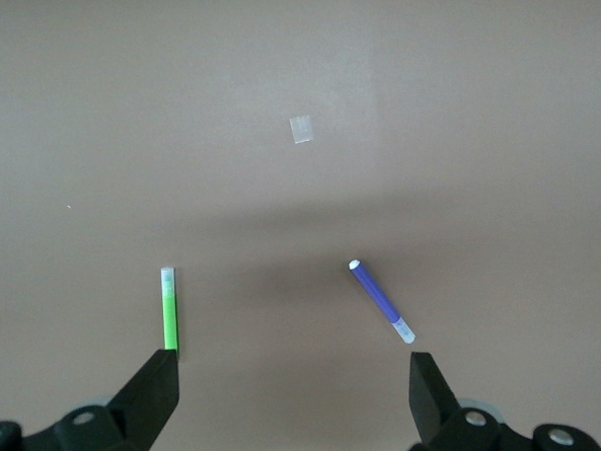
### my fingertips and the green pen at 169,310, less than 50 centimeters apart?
Yes.

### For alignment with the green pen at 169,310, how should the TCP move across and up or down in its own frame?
18.8 centimeters left, then 9.7 centimeters down.

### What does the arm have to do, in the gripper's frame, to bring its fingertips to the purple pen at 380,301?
8.7 centimeters right, then 8.2 centimeters down, then 33.3 centimeters forward.

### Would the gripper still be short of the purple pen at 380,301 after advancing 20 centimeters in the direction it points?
Yes.

